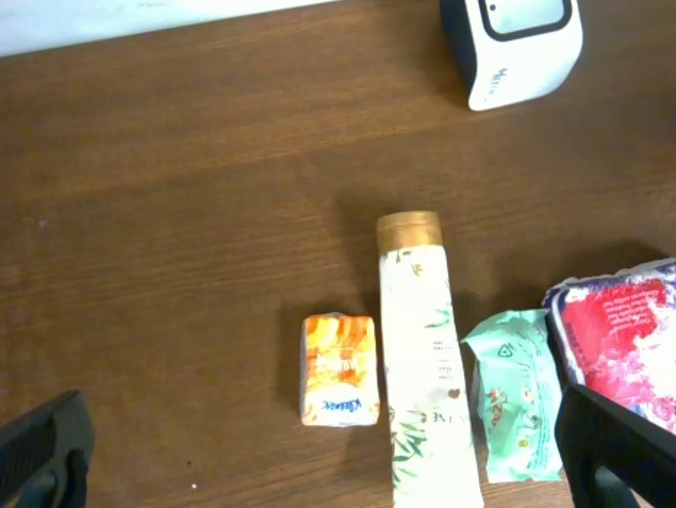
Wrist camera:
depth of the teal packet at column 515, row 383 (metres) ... 0.31
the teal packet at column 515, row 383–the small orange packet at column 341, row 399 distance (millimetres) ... 119
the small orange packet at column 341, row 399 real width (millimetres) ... 54
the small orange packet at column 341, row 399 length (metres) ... 0.08
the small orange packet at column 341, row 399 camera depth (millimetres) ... 334
